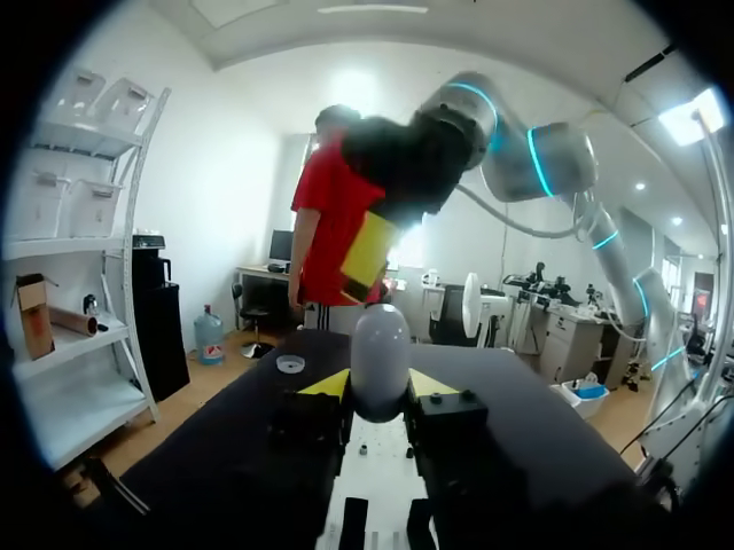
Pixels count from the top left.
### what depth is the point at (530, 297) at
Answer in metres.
2.003 metres.

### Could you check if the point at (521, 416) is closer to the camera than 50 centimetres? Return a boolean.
True

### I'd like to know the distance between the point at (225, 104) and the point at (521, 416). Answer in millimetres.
They're about 2679 millimetres apart.

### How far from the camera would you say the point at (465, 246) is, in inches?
Approximately 105.4 inches.

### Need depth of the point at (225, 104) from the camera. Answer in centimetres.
Maybe 140.6 centimetres.

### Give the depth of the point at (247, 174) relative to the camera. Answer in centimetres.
It's roughly 205.3 centimetres from the lens.

